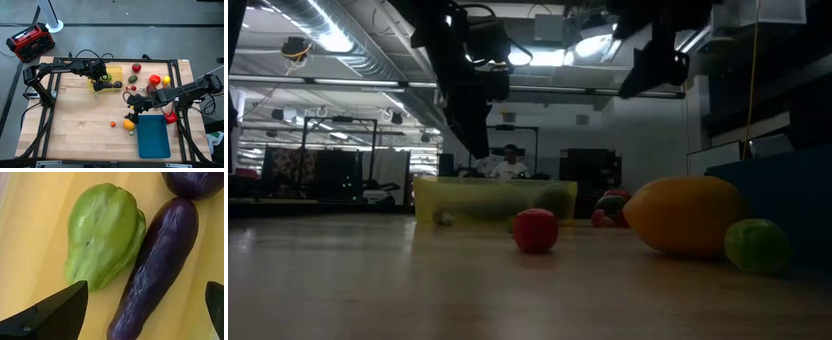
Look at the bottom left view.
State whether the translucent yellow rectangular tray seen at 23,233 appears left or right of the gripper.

Left

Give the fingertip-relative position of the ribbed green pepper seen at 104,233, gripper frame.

1.2 in left; 0.6 in up; 2.5 in forward

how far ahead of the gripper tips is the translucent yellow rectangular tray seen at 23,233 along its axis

5.0 in

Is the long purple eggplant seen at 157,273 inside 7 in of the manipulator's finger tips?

Yes

